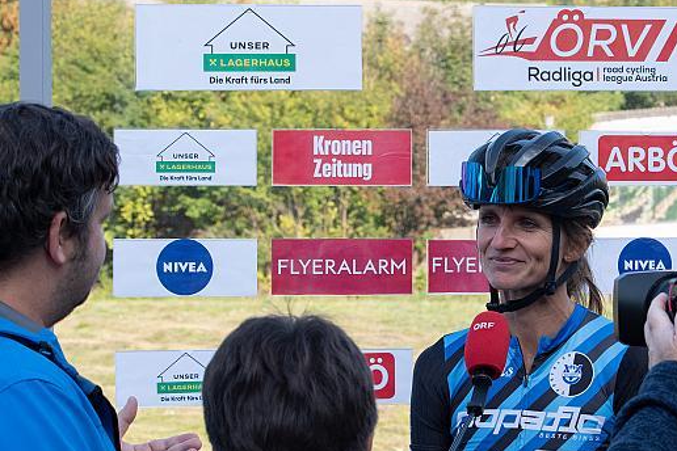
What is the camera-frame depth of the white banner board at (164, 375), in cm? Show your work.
Opposite edges: (114, 355), (214, 353)
True span across the view: about 38.8 cm
Span in the image = sqrt((214 - 114)^2 + (355 - 353)^2) = 100 px
Focal length: about 1140 px
Depth = focal length * true span / span in the image = 1140 * 38.8 / 100 = 442.3 cm
